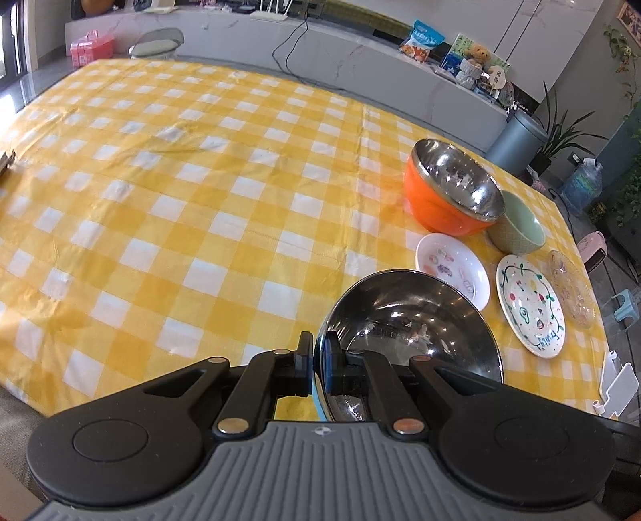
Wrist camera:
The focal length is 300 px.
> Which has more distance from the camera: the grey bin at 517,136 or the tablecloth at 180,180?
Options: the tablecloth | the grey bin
the grey bin
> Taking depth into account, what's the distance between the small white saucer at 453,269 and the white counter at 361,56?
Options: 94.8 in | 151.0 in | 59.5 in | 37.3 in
59.5 in
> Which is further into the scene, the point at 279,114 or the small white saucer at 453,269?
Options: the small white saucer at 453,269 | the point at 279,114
the point at 279,114
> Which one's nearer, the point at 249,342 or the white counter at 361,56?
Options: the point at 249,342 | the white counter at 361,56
the point at 249,342
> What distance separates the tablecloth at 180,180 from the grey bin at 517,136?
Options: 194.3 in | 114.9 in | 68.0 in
68.0 in
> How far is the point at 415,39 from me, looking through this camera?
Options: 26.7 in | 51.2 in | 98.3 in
51.2 in
